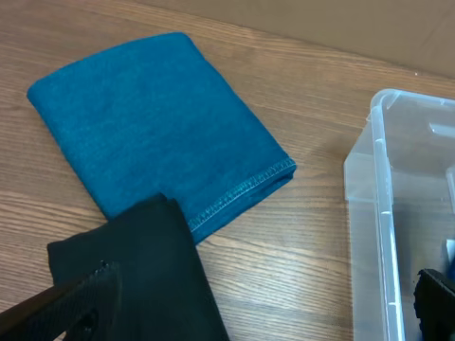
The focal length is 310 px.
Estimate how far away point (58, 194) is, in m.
0.38
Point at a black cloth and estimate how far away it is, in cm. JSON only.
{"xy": [169, 312], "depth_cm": 28.8}
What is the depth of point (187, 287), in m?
0.30
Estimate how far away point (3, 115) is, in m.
0.41
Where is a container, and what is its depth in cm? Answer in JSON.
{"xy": [424, 152], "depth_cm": 43.8}
